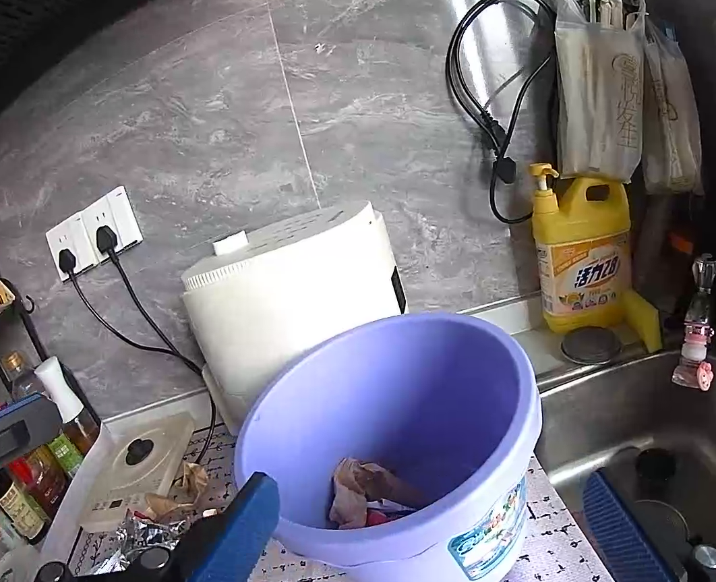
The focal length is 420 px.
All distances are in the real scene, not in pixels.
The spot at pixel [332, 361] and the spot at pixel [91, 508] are 46.0 cm apart.
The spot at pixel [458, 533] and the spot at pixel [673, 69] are 61.4 cm apart.
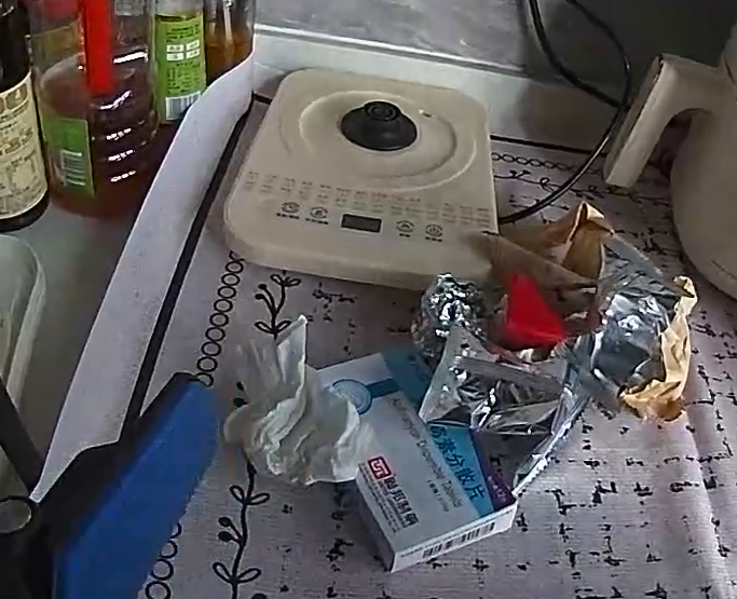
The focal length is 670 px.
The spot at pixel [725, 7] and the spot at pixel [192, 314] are 48.9 cm apart.
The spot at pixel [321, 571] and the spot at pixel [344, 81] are 38.8 cm apart.
